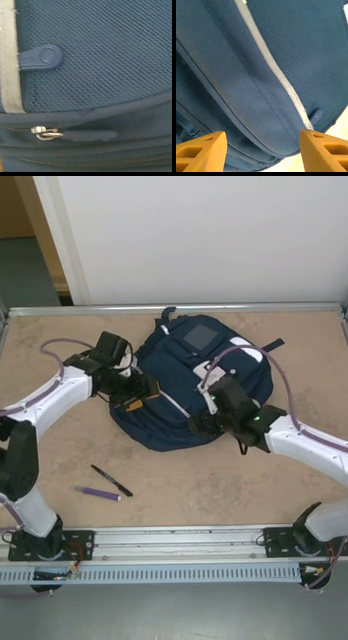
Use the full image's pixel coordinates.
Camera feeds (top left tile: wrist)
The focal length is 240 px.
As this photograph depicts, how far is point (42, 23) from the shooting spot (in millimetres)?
133

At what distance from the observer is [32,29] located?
0.132 m

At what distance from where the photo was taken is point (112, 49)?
127mm

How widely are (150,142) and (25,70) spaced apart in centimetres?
8.0

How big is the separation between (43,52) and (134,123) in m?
0.062

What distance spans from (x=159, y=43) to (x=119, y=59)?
0.077 ft

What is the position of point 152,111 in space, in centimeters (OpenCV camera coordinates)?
(3.7, 1.4, 12.8)

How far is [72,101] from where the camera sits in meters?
0.121

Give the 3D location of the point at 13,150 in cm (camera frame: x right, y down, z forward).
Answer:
(-4.1, 3.7, 13.8)

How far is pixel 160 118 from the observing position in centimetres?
13.0

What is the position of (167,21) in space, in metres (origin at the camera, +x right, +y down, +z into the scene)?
(0.046, -0.036, 0.129)

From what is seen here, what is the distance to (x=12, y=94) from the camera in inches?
4.82

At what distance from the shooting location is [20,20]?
0.440 ft

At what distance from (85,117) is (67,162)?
0.038 metres

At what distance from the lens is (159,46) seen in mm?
125

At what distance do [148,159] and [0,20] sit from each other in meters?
0.118

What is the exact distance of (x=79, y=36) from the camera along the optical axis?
130 millimetres
